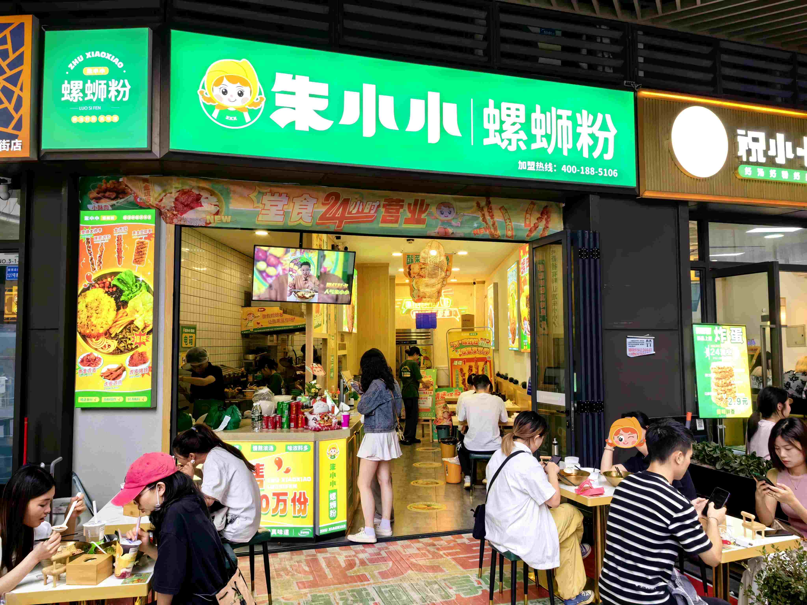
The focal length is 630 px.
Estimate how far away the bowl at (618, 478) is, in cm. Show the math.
Opposite edges: (602, 473), (630, 473)
Actual size ≈ 18.5 cm
Size in pixels = 630 - 602 = 28 px
Distance = focal length * actual size / size in pixels = 630 * 18.5 / 28 = 416.2 cm
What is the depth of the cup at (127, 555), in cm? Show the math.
Opposite edges: (130, 539), (119, 578)
Actual size ≈ 16.1 cm
Size in pixels = sqrt((130 - 119)^2 + (578 - 539)^2) = 41 px
Distance = focal length * actual size / size in pixels = 630 * 16.1 / 41 = 247.4 cm
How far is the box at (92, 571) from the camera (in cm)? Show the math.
Opposite edges: (66, 569), (113, 569)
Actual size ≈ 18.5 cm
Size in pixels = 113 - 66 = 47 px
Distance = focal length * actual size / size in pixels = 630 * 18.5 / 47 = 248.0 cm
